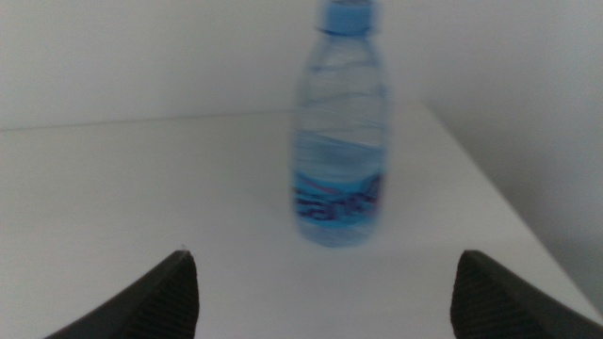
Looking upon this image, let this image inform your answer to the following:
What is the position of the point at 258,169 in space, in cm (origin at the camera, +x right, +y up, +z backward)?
(-3.5, 0.3, -40.8)

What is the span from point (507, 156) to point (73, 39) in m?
0.56

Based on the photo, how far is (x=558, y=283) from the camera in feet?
0.89

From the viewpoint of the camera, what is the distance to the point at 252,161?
421 millimetres

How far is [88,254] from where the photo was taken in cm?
30.8

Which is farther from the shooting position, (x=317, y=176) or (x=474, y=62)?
(x=474, y=62)

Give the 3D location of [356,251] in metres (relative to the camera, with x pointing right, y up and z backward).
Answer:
(0.044, -0.057, -0.303)

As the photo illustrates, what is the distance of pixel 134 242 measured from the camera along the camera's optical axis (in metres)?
0.32

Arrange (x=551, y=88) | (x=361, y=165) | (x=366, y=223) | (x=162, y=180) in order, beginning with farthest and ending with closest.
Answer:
1. (x=551, y=88)
2. (x=162, y=180)
3. (x=366, y=223)
4. (x=361, y=165)

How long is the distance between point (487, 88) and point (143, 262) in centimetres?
44.9

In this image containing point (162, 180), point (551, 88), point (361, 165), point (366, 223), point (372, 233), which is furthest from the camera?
point (551, 88)

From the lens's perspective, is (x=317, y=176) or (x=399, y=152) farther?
(x=399, y=152)

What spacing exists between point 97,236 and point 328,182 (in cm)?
18.4

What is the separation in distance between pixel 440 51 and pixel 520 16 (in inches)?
3.78

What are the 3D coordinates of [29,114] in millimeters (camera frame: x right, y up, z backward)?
(-297, 64, -478)

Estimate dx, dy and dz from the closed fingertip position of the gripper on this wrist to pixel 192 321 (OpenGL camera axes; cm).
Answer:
(-3.5, -0.8, 0.4)

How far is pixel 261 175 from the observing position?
1.303 ft

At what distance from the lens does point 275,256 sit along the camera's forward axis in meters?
0.30

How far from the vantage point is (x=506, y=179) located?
2.008ft

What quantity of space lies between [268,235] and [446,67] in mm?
327

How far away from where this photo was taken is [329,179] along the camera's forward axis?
0.28 m

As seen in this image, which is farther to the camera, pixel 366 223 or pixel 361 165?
pixel 366 223

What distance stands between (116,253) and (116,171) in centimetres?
12.3

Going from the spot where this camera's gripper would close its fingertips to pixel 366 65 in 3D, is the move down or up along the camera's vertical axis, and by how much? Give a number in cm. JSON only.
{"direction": "up", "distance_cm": 9.6}

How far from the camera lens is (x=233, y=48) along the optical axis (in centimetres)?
46.8

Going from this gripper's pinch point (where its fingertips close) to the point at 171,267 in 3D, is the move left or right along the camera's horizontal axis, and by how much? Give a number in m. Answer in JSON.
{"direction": "left", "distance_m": 0.037}

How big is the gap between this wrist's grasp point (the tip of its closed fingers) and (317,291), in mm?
160
